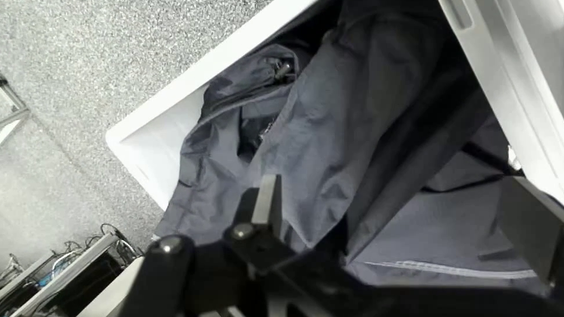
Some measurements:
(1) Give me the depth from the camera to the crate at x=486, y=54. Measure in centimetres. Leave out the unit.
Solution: 18.5
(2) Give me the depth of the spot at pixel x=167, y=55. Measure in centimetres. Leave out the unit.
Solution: 146.0
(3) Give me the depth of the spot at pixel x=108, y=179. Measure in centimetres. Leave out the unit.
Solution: 233.5
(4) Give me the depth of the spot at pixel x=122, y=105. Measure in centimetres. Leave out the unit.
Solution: 180.5
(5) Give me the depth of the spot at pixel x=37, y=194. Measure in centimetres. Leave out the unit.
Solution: 315.2
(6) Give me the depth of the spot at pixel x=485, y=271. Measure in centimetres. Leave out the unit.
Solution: 36.9
